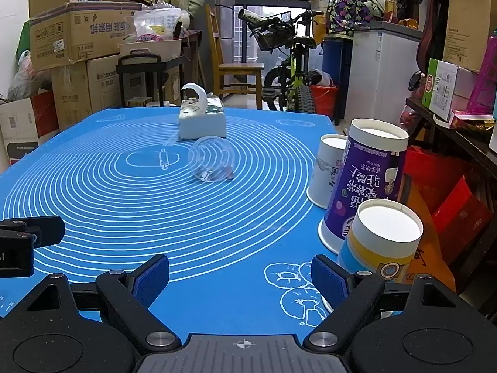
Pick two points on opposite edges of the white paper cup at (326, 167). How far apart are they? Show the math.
Actual size ~ 9.1 cm
Edges: (316, 205), (335, 134)
Apparent size = sqrt((335 - 316)**2 + (205 - 134)**2) = 73 px
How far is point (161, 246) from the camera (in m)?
0.265
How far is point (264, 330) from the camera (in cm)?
18.8
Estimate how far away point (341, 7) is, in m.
1.576
